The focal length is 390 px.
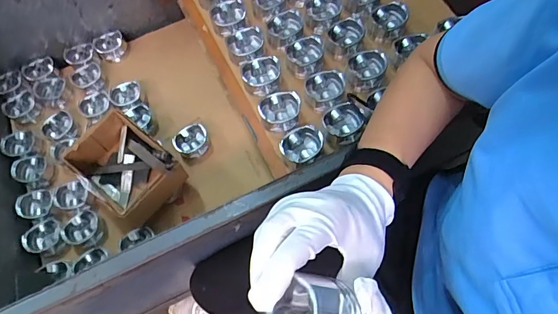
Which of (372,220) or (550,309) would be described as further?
(372,220)

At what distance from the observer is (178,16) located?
1.058 m

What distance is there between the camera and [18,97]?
942mm

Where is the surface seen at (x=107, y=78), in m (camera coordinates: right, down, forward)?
(-0.449, -0.204, 1.021)

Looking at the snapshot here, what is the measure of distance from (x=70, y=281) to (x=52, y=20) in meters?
0.750

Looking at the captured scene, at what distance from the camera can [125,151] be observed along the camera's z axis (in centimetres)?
84.0

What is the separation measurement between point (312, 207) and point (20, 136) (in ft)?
2.812

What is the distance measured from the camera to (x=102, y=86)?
95.5 centimetres

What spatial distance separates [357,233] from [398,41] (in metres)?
0.552

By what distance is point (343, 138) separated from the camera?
27.00 inches

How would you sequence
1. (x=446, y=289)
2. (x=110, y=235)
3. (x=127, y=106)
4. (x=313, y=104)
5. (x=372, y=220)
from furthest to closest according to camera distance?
(x=127, y=106)
(x=110, y=235)
(x=313, y=104)
(x=446, y=289)
(x=372, y=220)

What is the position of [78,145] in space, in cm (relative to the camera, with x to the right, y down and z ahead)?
(-40.3, -2.4, 78.5)

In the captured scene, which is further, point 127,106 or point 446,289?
point 127,106

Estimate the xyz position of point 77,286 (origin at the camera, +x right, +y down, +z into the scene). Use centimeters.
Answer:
(-21.4, 13.7, 41.5)

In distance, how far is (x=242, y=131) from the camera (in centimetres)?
92.6

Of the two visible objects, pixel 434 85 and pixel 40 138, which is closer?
pixel 434 85

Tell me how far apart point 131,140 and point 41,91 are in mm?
312

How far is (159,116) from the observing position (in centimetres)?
95.0

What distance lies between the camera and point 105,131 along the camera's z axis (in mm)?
812

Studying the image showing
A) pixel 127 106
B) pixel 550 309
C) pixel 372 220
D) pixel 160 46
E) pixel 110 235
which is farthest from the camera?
pixel 160 46

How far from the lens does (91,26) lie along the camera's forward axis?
0.969m

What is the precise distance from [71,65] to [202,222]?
0.763 meters

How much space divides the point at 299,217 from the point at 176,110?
742 mm
